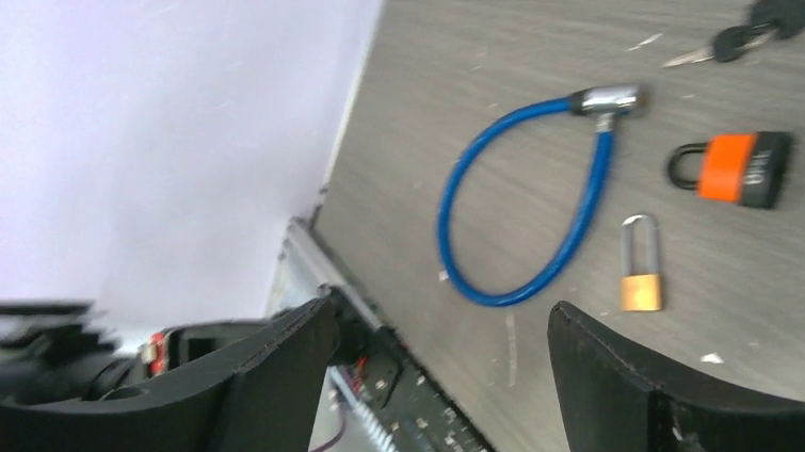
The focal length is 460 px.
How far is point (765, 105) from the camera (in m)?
0.292
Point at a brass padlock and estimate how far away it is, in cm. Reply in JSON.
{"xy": [642, 285], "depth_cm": 33.2}
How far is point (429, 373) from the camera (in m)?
0.525
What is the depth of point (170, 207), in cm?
70.9
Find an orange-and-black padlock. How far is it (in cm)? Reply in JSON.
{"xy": [745, 157], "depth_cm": 27.8}
